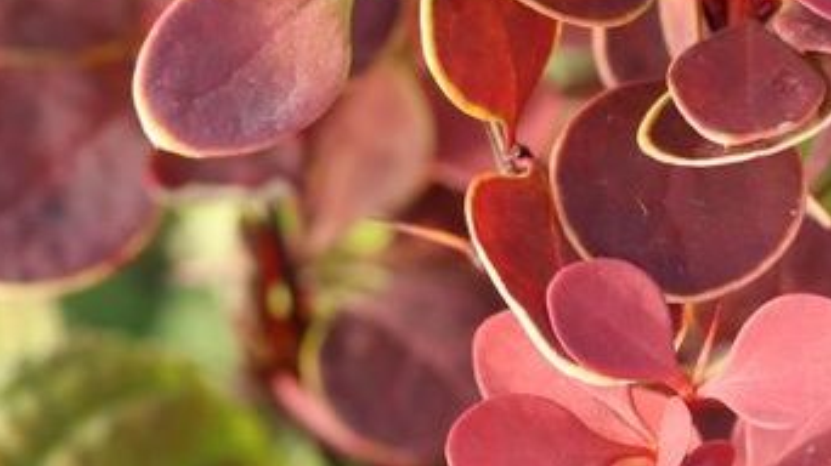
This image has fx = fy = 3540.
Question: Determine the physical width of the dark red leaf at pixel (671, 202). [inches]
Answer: 0.7 inches.

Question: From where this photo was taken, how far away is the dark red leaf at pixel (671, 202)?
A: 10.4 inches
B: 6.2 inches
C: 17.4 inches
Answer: A

